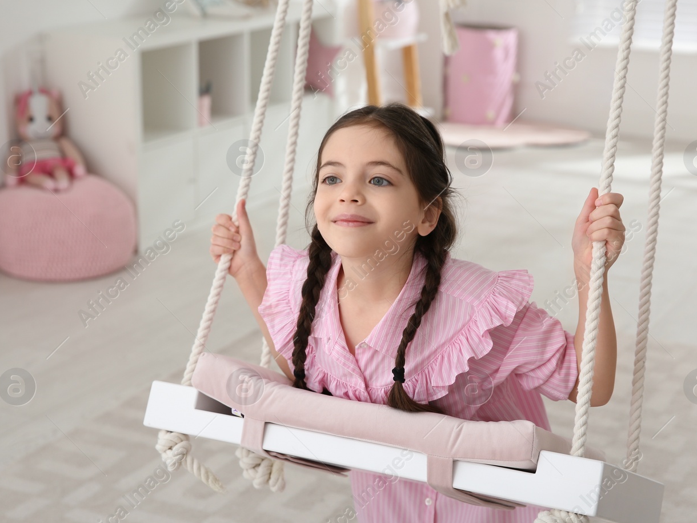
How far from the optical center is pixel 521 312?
1.24m

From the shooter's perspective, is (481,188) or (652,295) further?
(481,188)

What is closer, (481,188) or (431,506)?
(431,506)

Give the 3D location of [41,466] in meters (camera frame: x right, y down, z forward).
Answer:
(-0.67, 0.45, 2.05)

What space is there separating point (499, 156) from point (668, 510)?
2982 millimetres

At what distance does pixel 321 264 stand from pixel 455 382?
0.26 m

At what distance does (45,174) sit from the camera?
3.24 meters

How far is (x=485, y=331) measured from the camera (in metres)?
1.20

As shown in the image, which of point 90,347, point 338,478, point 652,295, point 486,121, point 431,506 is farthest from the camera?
point 486,121

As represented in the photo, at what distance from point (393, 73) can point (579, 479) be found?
4.56 meters

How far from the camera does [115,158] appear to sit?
3.41 m

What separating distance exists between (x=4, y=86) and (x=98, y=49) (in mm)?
347

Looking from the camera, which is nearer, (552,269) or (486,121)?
(552,269)

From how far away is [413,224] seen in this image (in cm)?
123

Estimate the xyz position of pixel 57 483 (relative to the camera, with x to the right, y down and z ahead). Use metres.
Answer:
(-0.62, 0.47, 1.99)

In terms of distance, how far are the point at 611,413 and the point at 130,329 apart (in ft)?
4.59

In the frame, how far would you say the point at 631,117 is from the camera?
525cm

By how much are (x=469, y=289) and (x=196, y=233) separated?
257 centimetres

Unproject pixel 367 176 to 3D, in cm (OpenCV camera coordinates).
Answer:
(2, -11, 121)

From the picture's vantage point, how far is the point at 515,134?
516cm

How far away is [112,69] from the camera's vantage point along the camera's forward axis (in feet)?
10.9

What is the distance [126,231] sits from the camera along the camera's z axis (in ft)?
10.6

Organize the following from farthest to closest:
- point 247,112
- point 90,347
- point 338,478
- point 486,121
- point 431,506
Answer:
point 486,121 > point 247,112 > point 90,347 > point 338,478 > point 431,506
